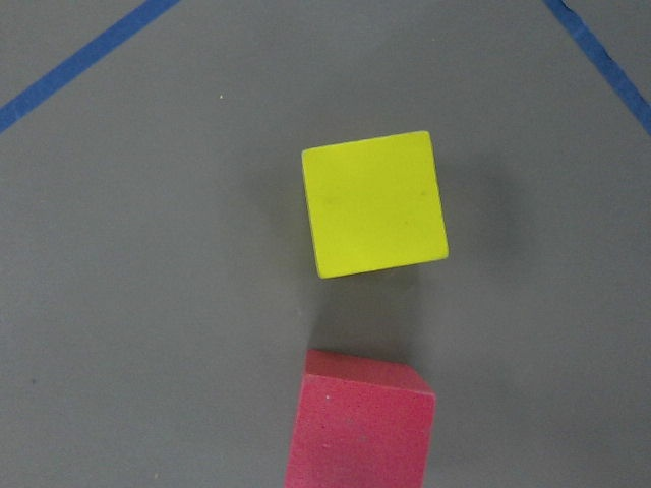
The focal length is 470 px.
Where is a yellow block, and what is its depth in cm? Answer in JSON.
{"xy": [371, 188], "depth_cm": 17.6}
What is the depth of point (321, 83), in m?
0.229
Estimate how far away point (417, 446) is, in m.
0.177
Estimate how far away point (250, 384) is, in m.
0.224
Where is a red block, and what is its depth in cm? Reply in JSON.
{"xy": [364, 417], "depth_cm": 17.7}
